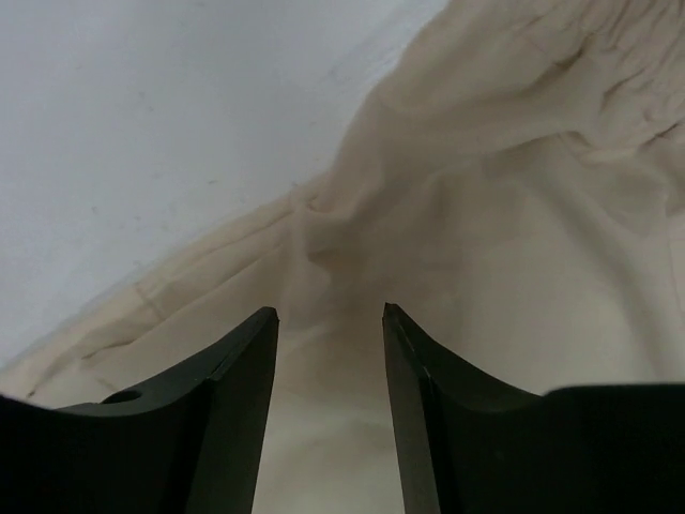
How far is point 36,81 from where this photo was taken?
0.777 ft

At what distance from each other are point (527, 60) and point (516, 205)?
5.5 centimetres

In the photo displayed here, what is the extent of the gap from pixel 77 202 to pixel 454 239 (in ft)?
0.729

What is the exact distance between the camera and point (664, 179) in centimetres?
16.1

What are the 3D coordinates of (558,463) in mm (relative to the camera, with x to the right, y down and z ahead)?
(18, 17, 36)

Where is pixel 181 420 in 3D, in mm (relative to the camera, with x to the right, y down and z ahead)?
(-25, 25, 65)

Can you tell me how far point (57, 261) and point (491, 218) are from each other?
0.873 ft

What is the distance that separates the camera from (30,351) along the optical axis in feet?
0.977

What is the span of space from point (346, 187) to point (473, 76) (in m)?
0.068

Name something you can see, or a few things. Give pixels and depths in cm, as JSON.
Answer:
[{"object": "trousers", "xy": [428, 257], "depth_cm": 18.3}]

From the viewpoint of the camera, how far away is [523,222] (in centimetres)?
17.0

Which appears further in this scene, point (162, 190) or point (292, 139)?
point (162, 190)

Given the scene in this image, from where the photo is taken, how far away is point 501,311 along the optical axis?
17.8cm

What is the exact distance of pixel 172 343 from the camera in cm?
26.0

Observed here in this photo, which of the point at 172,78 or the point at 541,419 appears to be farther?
the point at 172,78

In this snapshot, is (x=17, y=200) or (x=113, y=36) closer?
(x=113, y=36)

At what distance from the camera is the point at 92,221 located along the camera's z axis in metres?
0.254

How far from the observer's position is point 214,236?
234 mm
